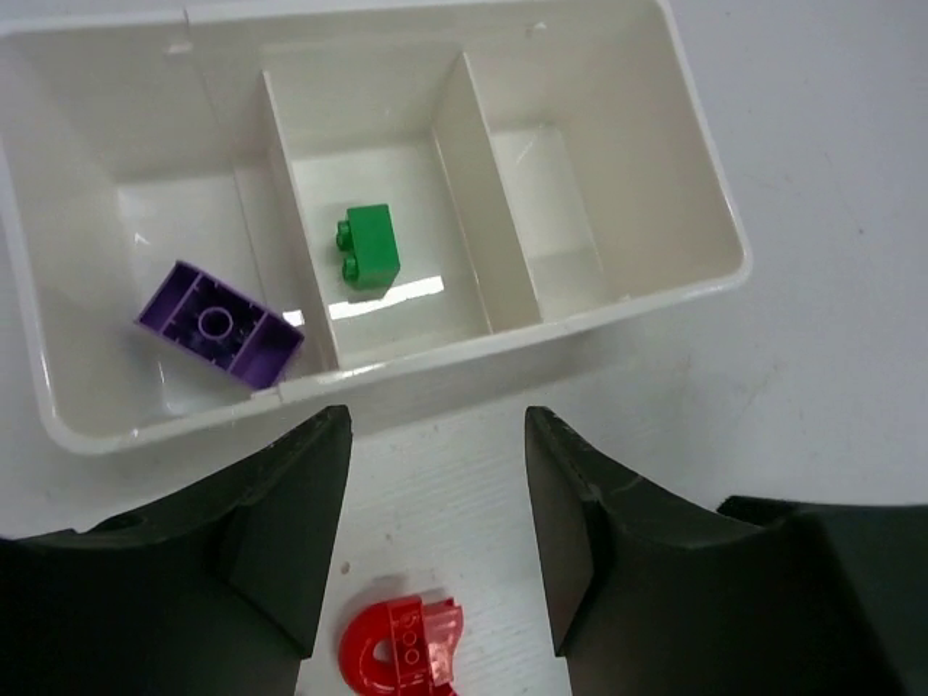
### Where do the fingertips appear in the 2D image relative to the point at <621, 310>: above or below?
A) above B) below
B) below

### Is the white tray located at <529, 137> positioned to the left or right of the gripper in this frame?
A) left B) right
B) right

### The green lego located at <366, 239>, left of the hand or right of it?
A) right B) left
B) left

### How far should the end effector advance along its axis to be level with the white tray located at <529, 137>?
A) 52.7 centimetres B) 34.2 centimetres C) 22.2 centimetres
C) 22.2 centimetres

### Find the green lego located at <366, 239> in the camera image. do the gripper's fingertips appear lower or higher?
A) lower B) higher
A) lower

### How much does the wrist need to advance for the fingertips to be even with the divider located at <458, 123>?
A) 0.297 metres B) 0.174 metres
B) 0.174 metres

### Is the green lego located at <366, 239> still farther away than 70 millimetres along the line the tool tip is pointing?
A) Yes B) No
A) Yes

